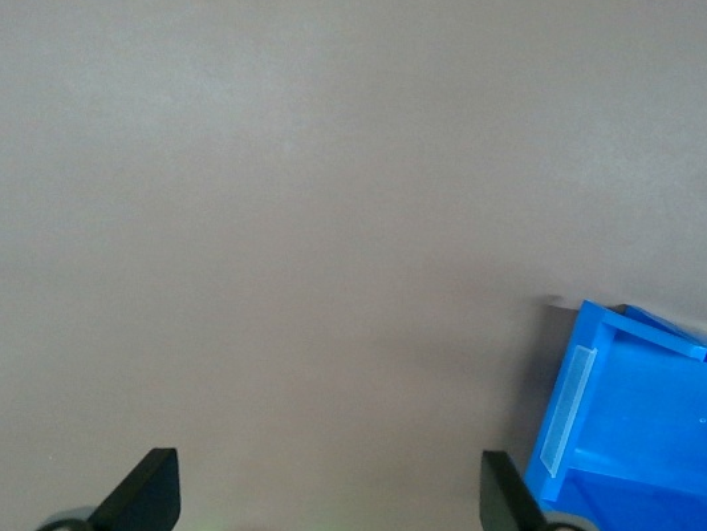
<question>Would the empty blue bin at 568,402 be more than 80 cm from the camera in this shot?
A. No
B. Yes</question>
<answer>A. No</answer>
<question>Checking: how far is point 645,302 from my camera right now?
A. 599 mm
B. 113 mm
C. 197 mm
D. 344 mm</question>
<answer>A. 599 mm</answer>
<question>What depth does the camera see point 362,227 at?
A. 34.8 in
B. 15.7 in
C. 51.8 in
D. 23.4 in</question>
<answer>D. 23.4 in</answer>
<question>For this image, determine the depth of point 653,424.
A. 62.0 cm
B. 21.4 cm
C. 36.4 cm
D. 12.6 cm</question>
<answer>A. 62.0 cm</answer>
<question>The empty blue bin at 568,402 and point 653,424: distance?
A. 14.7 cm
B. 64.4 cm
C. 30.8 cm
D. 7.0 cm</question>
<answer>A. 14.7 cm</answer>
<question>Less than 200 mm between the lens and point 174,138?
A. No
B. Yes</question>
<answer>A. No</answer>
